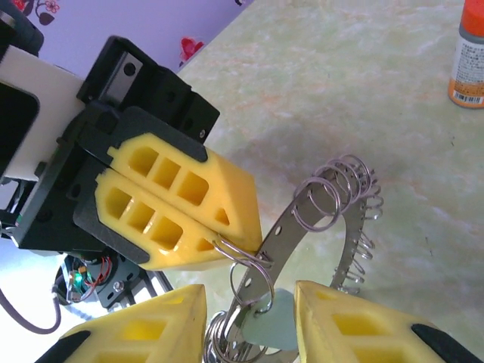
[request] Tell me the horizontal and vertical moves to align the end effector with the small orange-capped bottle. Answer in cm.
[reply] right 22.2 cm / up 3.8 cm
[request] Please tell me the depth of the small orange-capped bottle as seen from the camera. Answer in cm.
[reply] ~29.4 cm
